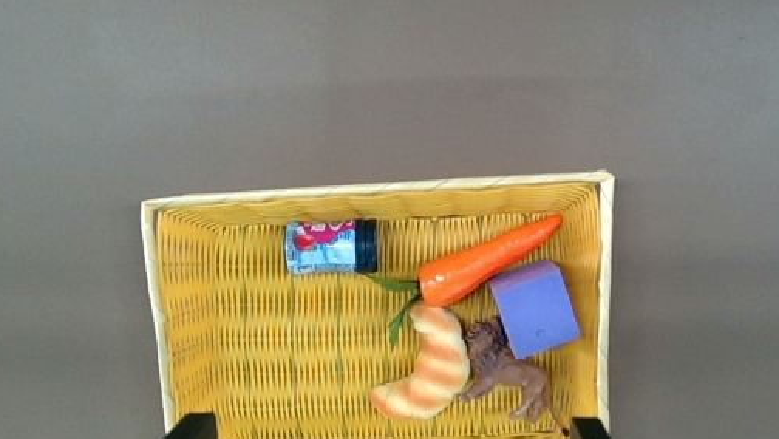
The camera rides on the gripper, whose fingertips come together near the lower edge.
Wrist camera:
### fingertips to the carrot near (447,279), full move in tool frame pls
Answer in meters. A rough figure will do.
Right 0.02 m, down 0.04 m, forward 0.36 m.

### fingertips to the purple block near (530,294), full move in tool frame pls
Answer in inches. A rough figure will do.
Right 4 in, down 2 in, forward 14 in.

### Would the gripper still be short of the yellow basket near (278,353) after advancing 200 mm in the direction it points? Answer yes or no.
Yes.

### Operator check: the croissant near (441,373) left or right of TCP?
Right.

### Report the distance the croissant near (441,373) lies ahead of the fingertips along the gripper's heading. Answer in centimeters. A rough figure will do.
Approx. 36 cm.

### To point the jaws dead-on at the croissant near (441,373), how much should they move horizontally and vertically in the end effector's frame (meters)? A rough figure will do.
Right 0.02 m, down 0.13 m.

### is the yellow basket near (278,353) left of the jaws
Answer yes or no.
Yes.

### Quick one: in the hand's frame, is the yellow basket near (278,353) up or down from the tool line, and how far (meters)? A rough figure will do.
Down 0.12 m.

